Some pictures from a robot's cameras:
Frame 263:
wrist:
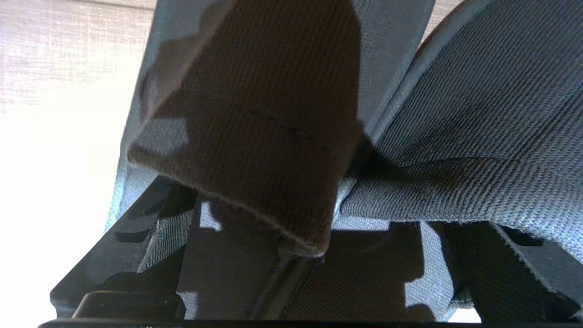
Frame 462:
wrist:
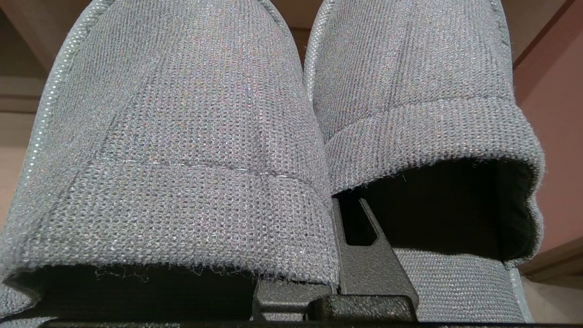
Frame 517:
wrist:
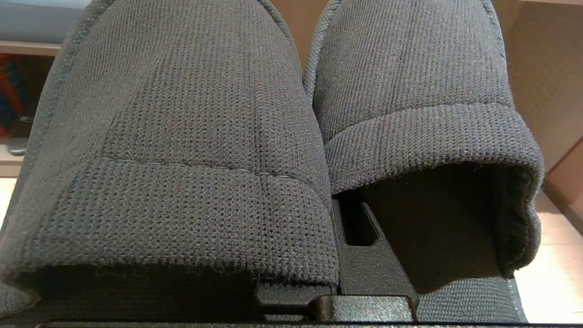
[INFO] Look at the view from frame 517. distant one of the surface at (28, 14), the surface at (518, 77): The surface at (518, 77).
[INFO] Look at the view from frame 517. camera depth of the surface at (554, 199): 102 cm.
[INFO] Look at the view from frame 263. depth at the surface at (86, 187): 12 cm.
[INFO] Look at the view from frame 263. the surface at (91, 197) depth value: 12 cm.
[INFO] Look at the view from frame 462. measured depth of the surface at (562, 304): 68 cm.
